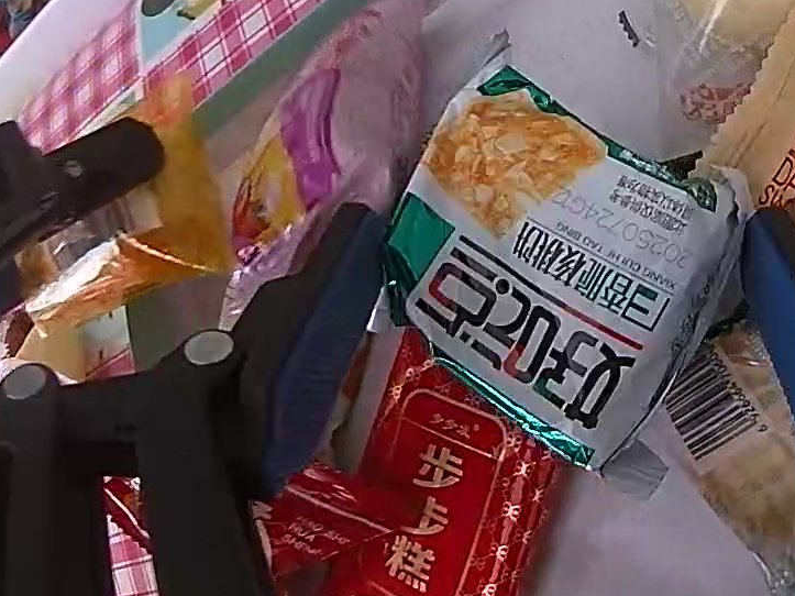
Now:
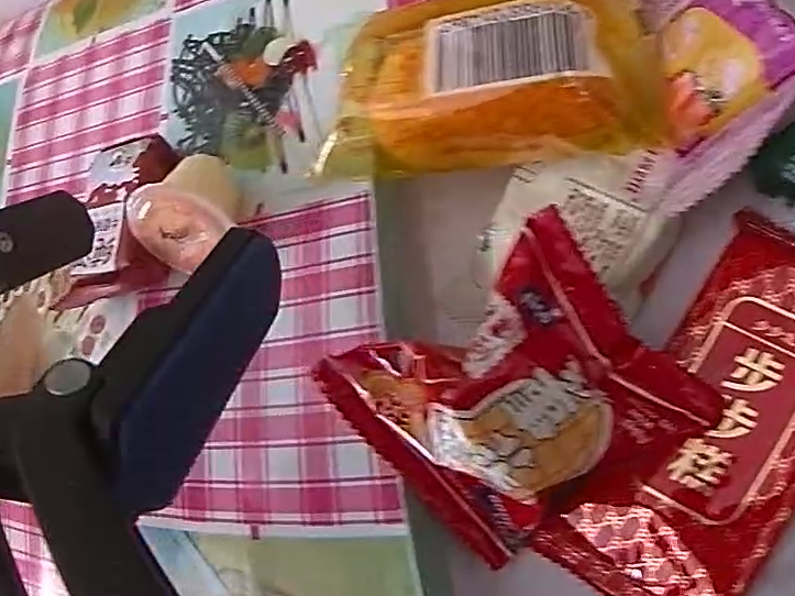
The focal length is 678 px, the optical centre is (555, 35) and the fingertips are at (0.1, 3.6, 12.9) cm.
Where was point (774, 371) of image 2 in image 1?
[454, 465]
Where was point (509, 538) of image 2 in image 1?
out of view
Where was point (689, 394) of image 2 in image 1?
[360, 501]
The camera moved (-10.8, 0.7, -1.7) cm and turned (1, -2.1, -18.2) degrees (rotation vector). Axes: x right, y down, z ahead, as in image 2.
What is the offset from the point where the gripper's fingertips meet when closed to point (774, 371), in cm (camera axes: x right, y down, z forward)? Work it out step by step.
Match in image 1: (454, 465)
Lens distortion: too large to triangulate
Depth: about 15.5 cm
Right of the camera: about 5.7 cm
Down from the camera: about 8.8 cm
Offset = (right, down, depth) - fingertips = (5.7, 8.8, 15.5) - (0.1, 3.6, 12.9) = (5.6, 5.2, 2.6) cm
Between the fingers? no
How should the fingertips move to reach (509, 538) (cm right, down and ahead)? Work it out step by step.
Match in image 1: out of view, so can't triangulate
Depth: about 14.3 cm
Right of the camera: about -1.2 cm
Down from the camera: about 13.3 cm
Offset = (right, down, depth) - fingertips = (-1.2, 13.3, 14.3) - (0.1, 3.6, 12.9) = (-1.3, 9.7, 1.4) cm
Between the fingers? no
